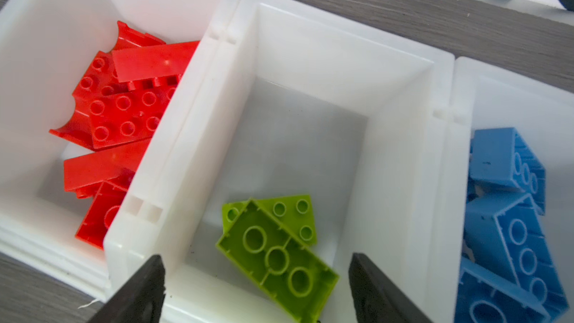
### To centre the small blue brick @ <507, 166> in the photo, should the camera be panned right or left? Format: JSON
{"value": "right"}

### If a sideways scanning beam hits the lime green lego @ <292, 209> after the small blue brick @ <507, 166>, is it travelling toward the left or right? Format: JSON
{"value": "left"}

